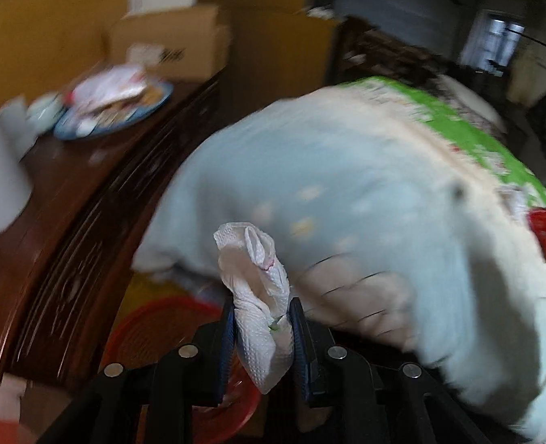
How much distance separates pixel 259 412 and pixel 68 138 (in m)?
0.73

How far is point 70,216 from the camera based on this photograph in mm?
290

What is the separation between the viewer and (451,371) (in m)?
0.14

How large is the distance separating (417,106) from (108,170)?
0.70 metres

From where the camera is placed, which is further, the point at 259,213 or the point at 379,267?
the point at 259,213

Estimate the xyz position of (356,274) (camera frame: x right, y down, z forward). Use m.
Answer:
(0.067, 0.041, 0.189)

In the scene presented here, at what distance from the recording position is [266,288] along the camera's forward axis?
4.49 inches

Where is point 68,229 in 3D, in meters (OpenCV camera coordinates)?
(-0.314, 0.004, 0.287)

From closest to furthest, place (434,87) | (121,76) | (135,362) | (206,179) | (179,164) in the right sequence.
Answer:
(206,179) → (135,362) → (121,76) → (179,164) → (434,87)

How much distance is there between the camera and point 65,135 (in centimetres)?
37.8

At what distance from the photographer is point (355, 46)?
1.46 metres

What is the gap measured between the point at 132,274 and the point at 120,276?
0.138ft

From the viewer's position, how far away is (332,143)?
273 mm

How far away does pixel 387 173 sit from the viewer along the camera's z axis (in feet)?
0.84

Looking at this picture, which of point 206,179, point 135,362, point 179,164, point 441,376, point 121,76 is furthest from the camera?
point 179,164

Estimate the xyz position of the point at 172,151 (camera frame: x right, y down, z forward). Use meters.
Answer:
(-0.271, -0.197, 0.625)

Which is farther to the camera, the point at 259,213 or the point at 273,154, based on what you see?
the point at 273,154

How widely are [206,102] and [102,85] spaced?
1.317ft

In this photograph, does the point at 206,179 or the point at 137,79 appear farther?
the point at 137,79

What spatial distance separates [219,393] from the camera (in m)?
0.06

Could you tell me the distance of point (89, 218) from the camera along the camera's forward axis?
34.3 cm

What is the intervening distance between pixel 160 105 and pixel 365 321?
0.58m

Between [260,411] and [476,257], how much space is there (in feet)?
1.43
